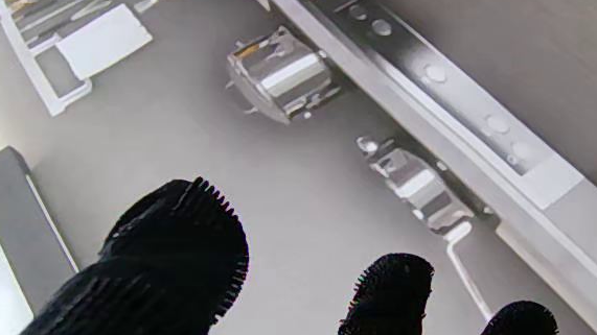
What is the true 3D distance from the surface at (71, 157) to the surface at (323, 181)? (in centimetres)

about 30 cm

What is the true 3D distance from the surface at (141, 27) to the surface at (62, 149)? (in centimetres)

about 19 cm

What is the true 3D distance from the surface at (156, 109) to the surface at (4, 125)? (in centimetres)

about 19 cm

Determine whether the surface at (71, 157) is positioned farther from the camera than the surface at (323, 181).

yes

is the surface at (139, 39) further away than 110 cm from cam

no

